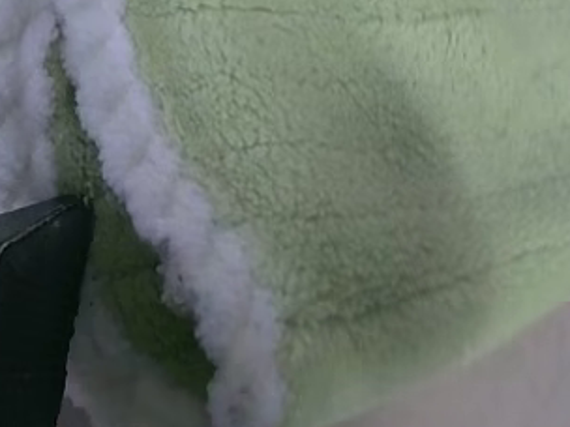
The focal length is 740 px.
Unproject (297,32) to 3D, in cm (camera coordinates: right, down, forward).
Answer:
(0.2, -2.8, 11.3)

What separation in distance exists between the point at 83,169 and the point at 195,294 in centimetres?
2.2

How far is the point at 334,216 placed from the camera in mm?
110

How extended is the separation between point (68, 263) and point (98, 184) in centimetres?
1.2

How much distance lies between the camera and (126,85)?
0.09 m

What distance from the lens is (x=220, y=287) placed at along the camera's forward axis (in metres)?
0.09

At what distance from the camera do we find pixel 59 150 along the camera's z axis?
94mm

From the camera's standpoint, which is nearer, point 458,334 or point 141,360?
point 141,360

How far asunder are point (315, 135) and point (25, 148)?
4.2cm

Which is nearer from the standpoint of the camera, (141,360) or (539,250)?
(141,360)

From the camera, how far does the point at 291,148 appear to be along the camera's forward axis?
10.8 cm

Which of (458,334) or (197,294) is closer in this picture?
(197,294)

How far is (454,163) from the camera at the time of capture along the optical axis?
132 millimetres

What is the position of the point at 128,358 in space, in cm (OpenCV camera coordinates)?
(-2.0, 1.9, 9.6)

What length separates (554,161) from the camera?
0.487 feet

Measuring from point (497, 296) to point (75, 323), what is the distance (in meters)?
0.08

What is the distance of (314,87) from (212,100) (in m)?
0.02

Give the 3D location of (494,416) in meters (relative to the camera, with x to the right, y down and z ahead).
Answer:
(0.043, 0.042, 0.157)

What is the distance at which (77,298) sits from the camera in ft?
0.29

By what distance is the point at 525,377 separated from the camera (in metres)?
0.16
